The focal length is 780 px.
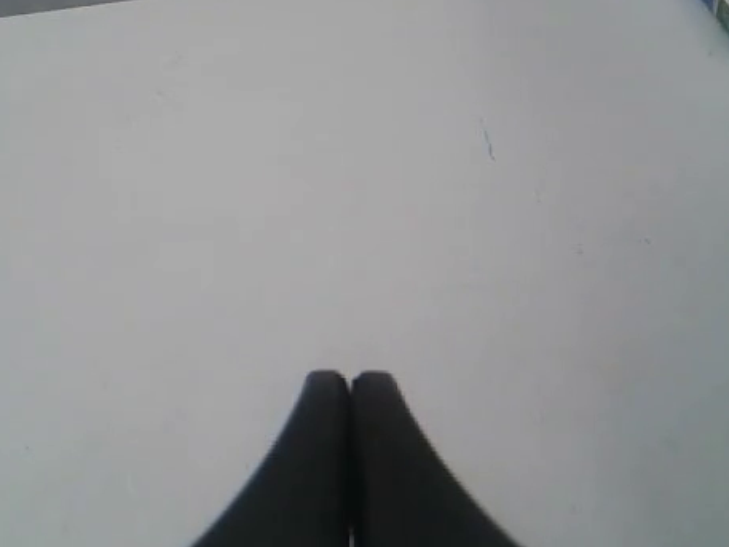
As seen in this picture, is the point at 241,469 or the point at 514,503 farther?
the point at 241,469

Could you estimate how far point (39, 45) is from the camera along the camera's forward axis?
2.140 ft

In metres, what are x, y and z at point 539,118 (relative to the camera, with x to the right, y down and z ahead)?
(0.115, -0.102, 0.514)

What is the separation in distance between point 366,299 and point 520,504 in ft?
0.447

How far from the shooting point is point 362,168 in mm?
502

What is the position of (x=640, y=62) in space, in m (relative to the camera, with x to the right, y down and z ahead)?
(0.190, -0.145, 0.542)

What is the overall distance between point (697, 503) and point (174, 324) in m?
0.268

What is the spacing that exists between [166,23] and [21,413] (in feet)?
1.244

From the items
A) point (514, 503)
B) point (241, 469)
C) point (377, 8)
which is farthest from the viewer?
point (377, 8)

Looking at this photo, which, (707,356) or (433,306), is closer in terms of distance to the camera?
(707,356)

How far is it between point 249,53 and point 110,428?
33.1cm

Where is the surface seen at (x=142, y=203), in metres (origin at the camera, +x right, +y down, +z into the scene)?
(-0.144, -0.046, 0.504)

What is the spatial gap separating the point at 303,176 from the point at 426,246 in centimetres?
10.3

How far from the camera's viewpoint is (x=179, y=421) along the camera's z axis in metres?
0.391

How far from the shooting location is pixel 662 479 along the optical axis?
0.346 meters

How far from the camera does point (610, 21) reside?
22.78 inches

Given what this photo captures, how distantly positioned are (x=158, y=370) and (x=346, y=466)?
339 millimetres

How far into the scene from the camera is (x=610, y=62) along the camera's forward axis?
0.545 m

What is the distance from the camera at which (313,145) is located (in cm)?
52.2

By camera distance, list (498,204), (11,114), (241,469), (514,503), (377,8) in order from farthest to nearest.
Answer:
(377,8), (11,114), (498,204), (241,469), (514,503)

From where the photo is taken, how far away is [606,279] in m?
0.420

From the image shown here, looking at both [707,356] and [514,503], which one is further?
[707,356]

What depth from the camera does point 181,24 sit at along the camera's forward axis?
649mm
